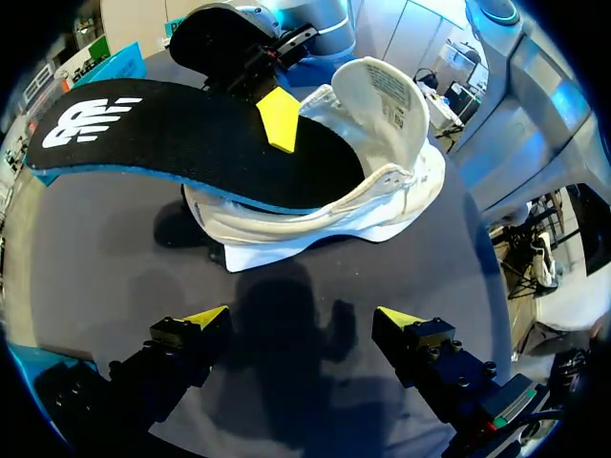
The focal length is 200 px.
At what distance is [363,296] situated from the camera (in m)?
0.188

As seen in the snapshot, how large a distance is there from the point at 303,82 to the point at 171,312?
0.423 metres

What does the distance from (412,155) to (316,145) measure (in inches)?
2.64

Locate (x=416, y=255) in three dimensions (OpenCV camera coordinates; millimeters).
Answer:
(133, 25, 211)

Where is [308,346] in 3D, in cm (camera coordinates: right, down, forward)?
(0.5, 10.4, 16.5)

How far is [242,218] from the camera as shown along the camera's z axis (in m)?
0.112

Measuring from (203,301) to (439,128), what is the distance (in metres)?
2.396

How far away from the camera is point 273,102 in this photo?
102mm

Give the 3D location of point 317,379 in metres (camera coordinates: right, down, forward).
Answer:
(0.013, 0.137, 0.154)

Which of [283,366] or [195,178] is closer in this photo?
[195,178]

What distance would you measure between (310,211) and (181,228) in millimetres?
154

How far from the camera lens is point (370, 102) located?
12.0cm

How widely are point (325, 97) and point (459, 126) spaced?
2344mm

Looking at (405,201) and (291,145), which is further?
(405,201)

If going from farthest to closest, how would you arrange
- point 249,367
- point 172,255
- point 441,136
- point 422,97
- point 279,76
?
point 441,136 > point 172,255 > point 249,367 > point 279,76 > point 422,97

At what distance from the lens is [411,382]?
0.207 ft

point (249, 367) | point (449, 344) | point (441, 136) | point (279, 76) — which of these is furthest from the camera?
point (441, 136)

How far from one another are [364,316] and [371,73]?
20.4cm

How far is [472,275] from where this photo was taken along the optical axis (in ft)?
0.693

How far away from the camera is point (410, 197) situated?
0.171 m

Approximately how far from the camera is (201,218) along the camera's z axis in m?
0.121

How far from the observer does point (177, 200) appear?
0.653 ft

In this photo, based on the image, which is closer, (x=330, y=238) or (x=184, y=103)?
(x=184, y=103)
